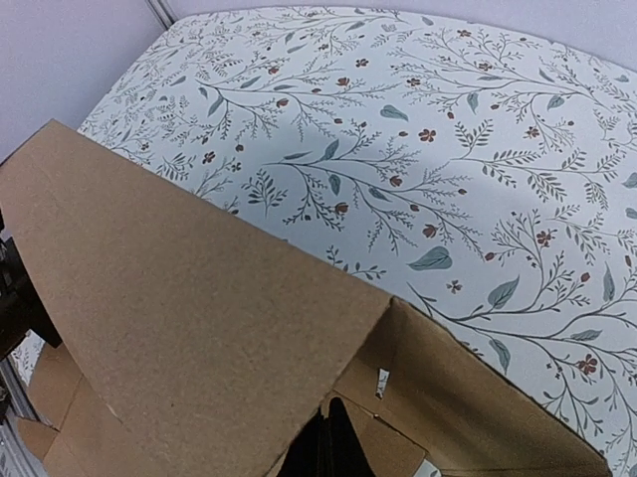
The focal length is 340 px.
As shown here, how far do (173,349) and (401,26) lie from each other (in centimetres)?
46.6

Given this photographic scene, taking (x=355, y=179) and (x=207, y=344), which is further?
(x=355, y=179)

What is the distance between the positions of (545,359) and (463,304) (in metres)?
0.077

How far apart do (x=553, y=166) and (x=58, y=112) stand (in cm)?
79.9

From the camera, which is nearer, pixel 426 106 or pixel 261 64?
pixel 426 106

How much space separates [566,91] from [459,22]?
17.7 centimetres

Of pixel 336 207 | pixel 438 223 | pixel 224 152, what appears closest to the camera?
pixel 438 223

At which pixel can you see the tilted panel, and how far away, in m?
(189, 328), 0.073 m

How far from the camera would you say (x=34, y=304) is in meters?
0.175

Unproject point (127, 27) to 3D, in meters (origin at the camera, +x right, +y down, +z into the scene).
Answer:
(-0.418, -0.456, 0.560)

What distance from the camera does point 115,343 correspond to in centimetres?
7.0

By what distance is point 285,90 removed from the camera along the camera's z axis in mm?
379

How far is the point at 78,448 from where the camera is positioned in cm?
24.5

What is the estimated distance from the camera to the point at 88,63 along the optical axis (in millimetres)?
520

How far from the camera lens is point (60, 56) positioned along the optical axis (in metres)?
0.460

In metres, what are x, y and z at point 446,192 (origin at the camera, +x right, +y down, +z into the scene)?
(0.106, -0.037, 0.271)

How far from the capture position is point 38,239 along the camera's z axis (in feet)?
0.316

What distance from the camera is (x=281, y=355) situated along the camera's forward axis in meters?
0.069
